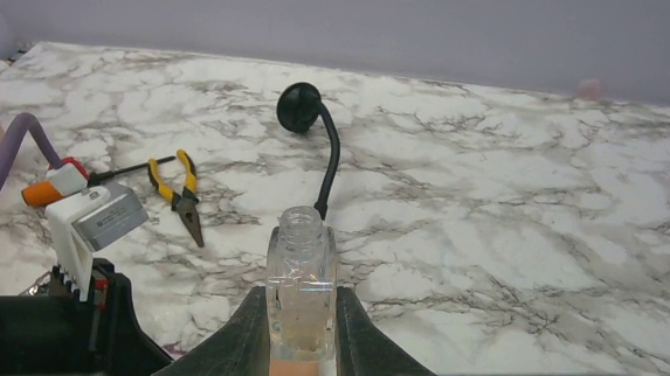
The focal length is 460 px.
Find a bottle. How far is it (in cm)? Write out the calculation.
Position in the image: (303, 258)
Edges: (301, 207), (301, 361)
Size in pixels = 361 - 207 = 154 px
Actual size: about 4.8 cm
Distance from the camera = focal length * actual size / size in pixels = 460 * 4.8 / 154 = 14.3 cm
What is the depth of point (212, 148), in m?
0.62
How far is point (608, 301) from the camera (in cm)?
45.5
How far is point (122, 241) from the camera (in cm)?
53.0
